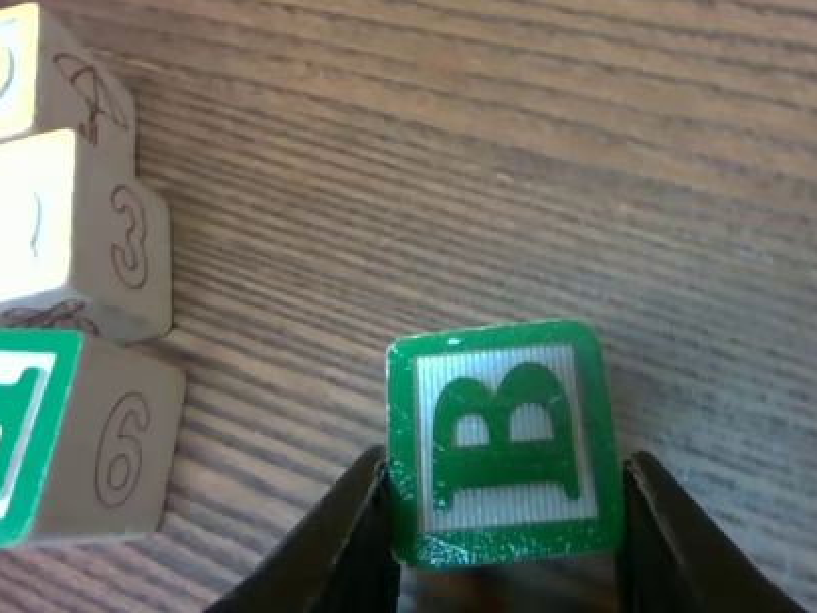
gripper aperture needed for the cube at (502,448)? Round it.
3 cm.
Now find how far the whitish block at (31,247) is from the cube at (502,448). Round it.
8 cm.
